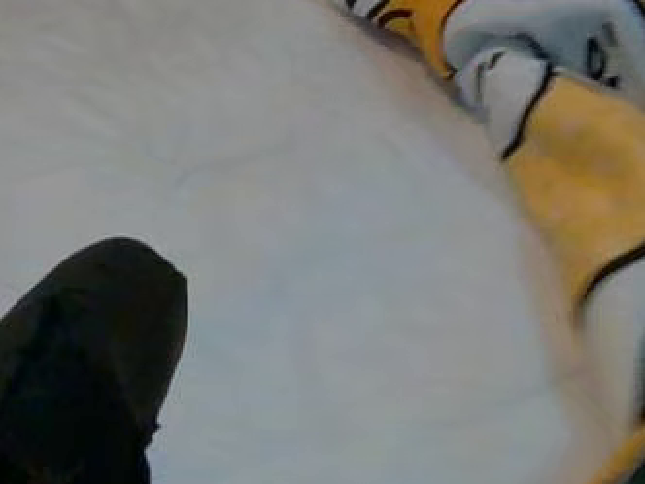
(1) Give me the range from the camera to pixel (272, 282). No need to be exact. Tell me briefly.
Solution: Looks like 371 millimetres.
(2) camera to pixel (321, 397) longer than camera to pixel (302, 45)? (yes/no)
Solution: No
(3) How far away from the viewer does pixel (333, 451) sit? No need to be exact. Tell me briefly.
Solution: It's about 294 millimetres away.
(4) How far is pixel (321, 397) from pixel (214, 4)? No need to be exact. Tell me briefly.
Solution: That's roughly 419 millimetres.
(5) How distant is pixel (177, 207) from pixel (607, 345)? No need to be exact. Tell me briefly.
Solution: 242 millimetres
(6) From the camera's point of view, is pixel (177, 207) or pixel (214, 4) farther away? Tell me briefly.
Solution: pixel (214, 4)
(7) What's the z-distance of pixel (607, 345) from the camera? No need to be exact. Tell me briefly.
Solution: It's about 277 millimetres away.
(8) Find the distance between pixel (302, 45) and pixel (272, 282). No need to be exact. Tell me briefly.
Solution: It comes to 243 millimetres.
